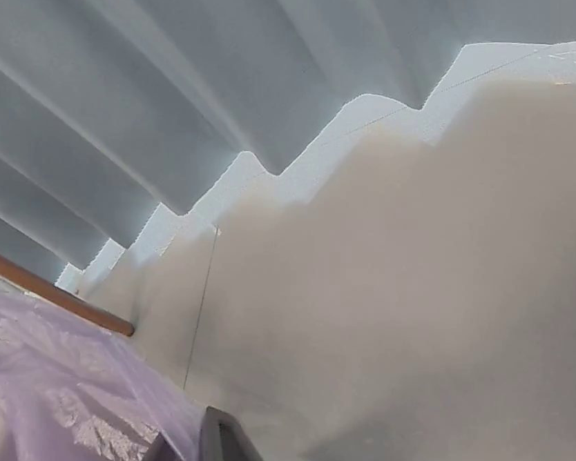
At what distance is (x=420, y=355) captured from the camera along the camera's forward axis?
0.31 m

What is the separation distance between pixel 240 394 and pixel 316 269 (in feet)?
0.56

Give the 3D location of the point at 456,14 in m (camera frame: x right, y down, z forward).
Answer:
(0.228, -0.274, 0.416)

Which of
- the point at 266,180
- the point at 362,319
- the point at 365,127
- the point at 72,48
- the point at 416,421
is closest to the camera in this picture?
the point at 416,421

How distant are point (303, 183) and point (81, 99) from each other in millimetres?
350

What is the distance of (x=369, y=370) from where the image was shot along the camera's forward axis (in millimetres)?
326

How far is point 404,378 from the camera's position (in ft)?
1.00

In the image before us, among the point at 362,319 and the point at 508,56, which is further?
the point at 508,56

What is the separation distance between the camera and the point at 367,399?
311 millimetres

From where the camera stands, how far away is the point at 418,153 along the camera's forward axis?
1.464 feet

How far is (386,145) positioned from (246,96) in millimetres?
199

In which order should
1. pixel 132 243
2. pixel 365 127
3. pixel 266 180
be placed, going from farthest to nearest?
pixel 132 243, pixel 266 180, pixel 365 127

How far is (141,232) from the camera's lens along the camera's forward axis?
2.306ft

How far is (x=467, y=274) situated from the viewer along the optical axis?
1.082 ft

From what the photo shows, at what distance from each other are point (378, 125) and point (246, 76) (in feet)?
0.67

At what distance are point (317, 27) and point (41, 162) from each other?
51.0cm

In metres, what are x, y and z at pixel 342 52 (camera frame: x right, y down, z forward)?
(0.080, -0.235, 0.454)

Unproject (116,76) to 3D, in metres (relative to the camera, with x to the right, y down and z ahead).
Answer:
(-0.241, -0.229, 0.457)

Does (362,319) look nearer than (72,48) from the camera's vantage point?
Yes

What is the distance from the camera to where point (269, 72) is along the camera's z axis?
448mm

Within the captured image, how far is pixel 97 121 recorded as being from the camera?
0.47 metres

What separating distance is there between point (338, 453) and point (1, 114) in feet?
2.26

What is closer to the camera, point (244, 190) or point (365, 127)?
point (365, 127)
